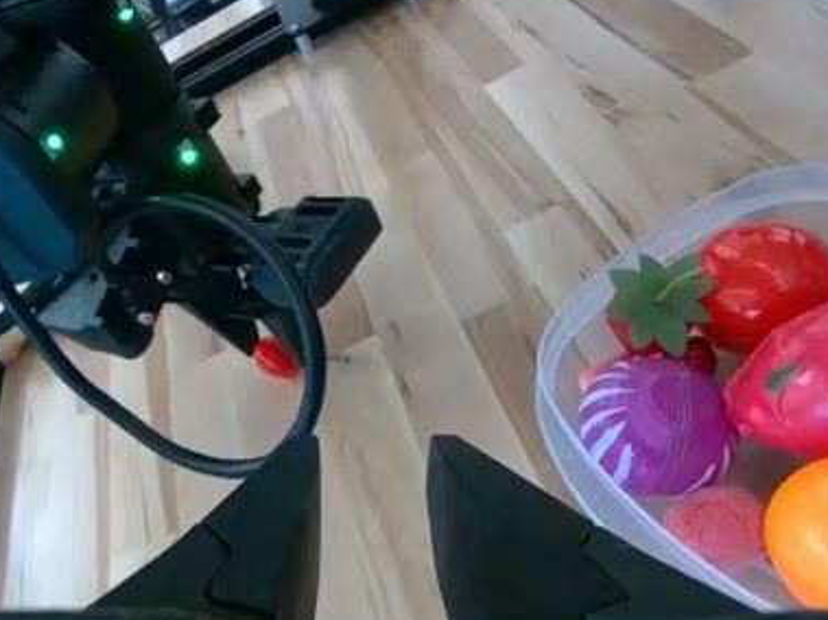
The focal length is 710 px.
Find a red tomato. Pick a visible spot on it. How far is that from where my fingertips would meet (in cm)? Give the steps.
Where the fingertips would meet: pixel (388, 472), depth: about 11.0 cm
Red tomato: pixel (770, 263), depth: about 25.6 cm
Forward = object depth - fingertip depth = 25.6 - 11.0 = 14.6 cm
Right of the fingertips: about 15.3 cm
Down from the fingertips: about -5.0 cm
Total distance = sqrt(forward^2 + right^2 + down^2) = sqrt(14.6^2 + 15.3^2 + (-5.0)^2) = 21.7 cm
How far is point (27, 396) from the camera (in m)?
0.496
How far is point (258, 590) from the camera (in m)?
0.061
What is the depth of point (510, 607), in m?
0.074
